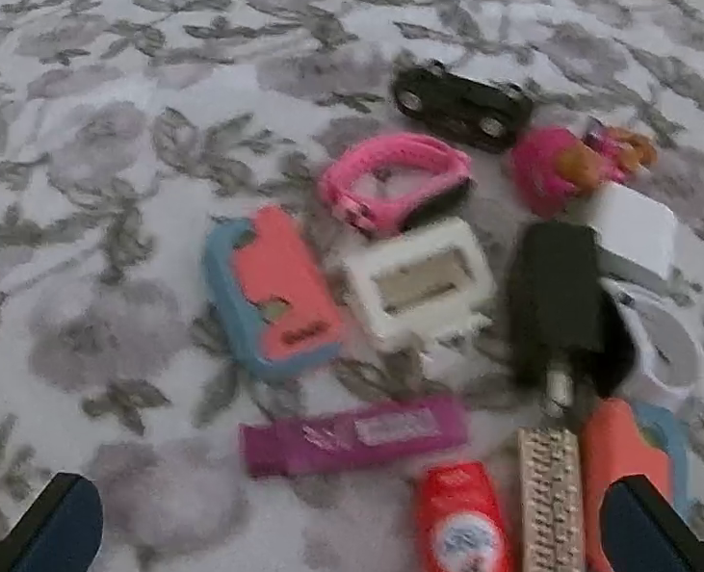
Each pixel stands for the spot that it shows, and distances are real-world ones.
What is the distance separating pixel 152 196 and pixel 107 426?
0.120 metres

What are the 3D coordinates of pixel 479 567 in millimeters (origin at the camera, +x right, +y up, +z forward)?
(41, -89, 170)

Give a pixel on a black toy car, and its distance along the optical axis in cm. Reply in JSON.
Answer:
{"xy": [461, 102], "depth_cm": 28.6}

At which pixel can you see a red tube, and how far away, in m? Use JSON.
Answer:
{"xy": [466, 550], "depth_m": 0.173}

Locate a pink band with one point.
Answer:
(394, 179)

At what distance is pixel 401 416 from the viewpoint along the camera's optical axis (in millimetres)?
208

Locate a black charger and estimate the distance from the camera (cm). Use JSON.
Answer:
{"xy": [562, 304], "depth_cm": 20.2}

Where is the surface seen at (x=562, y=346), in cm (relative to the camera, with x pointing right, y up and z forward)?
(7.3, -2.0, 19.4)

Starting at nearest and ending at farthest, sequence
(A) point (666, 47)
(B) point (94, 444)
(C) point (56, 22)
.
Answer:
(B) point (94, 444) < (A) point (666, 47) < (C) point (56, 22)

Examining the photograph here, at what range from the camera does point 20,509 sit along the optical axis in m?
0.195

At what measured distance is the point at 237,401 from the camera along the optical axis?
0.731 ft

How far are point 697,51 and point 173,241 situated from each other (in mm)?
386

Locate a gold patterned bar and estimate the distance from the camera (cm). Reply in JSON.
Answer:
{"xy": [553, 540], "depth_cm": 17.9}

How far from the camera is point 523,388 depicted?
22.4cm

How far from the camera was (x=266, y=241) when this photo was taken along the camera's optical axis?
24.0 cm

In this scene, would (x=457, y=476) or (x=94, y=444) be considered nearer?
(x=457, y=476)

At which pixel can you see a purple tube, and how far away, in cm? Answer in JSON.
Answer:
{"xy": [355, 439], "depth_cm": 20.3}

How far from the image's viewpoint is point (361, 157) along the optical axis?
28.0 centimetres

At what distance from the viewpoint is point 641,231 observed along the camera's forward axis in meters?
0.236

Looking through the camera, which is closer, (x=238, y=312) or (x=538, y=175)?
(x=238, y=312)

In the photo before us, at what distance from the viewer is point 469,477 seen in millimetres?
187

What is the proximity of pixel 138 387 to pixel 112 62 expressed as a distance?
0.240 meters
